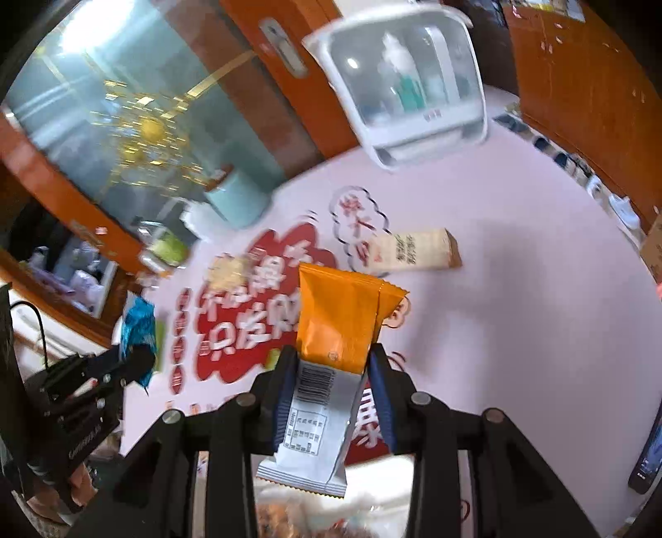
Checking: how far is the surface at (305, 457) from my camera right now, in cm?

approximately 9.5 cm

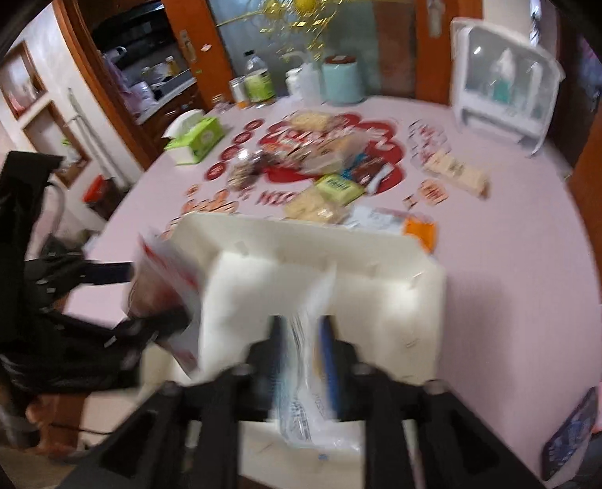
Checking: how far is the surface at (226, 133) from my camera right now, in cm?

approximately 60.7 cm

